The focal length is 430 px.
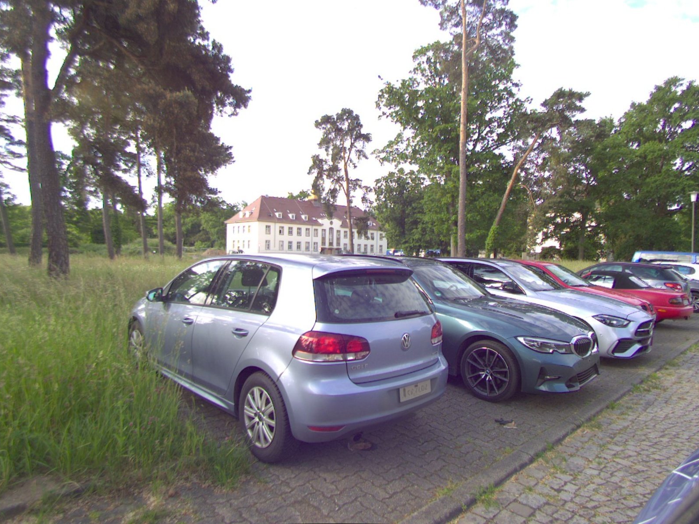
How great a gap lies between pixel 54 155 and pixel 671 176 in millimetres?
69943

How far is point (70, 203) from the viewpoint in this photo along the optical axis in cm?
4525

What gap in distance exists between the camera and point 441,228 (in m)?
53.6

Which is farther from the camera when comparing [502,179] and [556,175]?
[502,179]

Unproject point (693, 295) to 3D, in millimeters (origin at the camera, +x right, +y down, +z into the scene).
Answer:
(9315, 871, 12023)

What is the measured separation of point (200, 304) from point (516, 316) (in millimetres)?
3263

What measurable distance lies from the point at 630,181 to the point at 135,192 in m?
60.0

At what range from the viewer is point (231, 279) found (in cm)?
387

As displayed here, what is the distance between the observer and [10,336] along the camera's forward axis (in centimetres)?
388

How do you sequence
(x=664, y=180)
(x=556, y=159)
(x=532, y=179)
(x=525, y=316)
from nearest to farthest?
(x=525, y=316), (x=556, y=159), (x=532, y=179), (x=664, y=180)

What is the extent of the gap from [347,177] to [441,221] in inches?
593

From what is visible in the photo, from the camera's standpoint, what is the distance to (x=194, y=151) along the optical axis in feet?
26.9

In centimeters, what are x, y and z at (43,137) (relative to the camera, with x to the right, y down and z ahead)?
(-735, -288, 1017)

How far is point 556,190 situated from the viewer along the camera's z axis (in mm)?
49450

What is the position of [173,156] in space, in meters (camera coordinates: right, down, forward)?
(-3.29, -1.90, 8.00)

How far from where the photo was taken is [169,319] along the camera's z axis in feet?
14.2

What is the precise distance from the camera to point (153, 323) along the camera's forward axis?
15.0 feet

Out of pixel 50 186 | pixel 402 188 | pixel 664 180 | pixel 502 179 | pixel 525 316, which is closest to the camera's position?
pixel 525 316

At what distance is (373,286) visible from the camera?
145 inches

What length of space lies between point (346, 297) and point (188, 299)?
1888mm

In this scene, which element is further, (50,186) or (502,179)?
(502,179)

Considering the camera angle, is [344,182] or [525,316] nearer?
[525,316]

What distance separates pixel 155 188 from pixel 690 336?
10.6 metres
